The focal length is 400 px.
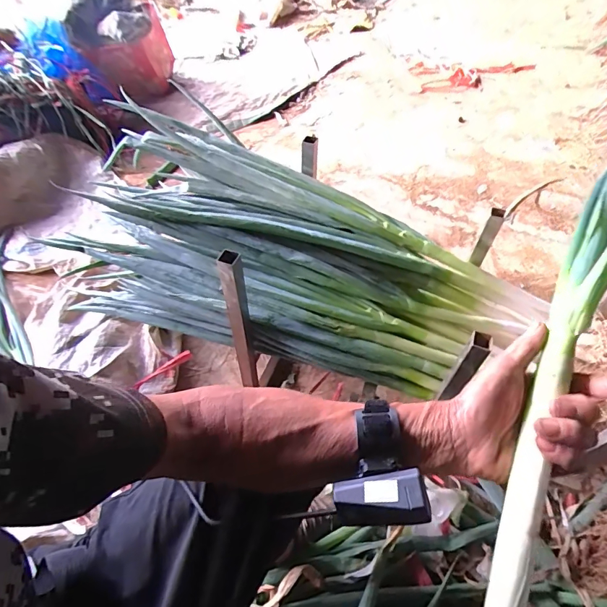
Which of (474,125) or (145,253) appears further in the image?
(474,125)

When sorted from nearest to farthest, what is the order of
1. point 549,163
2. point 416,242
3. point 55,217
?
point 416,242 < point 55,217 < point 549,163

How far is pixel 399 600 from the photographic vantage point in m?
0.68

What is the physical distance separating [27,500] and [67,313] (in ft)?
2.67

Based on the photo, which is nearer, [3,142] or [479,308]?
[479,308]

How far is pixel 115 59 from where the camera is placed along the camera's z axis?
5.417 ft

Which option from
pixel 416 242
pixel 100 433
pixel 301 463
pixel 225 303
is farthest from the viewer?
pixel 416 242

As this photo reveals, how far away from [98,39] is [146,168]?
1.839 ft

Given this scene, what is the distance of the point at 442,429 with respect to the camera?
0.33 meters

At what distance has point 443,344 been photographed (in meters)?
0.69

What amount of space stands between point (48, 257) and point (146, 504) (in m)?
1.04

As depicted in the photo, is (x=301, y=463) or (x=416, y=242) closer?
(x=301, y=463)

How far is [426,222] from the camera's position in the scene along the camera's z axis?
1.32 metres

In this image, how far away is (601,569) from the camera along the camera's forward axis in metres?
0.68

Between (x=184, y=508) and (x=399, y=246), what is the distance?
1.830 ft

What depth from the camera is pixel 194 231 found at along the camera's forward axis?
73.4 centimetres

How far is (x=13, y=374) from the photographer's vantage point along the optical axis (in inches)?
9.44

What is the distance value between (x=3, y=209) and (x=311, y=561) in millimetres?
1322

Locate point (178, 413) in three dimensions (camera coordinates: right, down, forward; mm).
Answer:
(-103, 91, 330)

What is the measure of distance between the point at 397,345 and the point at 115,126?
5.367 ft

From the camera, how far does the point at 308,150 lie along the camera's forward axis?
2.518 feet

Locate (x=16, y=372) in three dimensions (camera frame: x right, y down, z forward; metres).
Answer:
(-0.173, 0.042, 0.241)

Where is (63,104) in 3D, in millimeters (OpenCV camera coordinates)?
(-839, -697, 1404)
